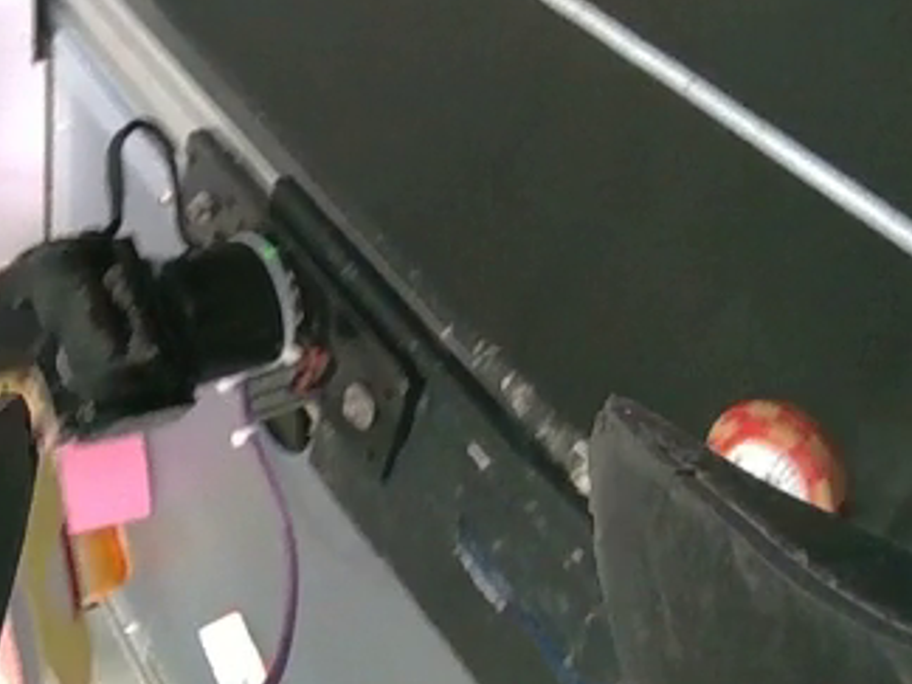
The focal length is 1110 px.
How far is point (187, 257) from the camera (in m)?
0.502
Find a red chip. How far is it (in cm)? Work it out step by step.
Pixel: (769, 440)
Edges: (721, 415), (842, 476)
Apparent span = sqrt((842 - 721)^2 + (476 - 415)^2) = 136 px
Actual span: about 3.5 cm
Depth = focal length * actual span / apparent span = 1110 * 3.5 / 136 = 28.6 cm
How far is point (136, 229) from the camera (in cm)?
69.0
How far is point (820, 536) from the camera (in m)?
0.095
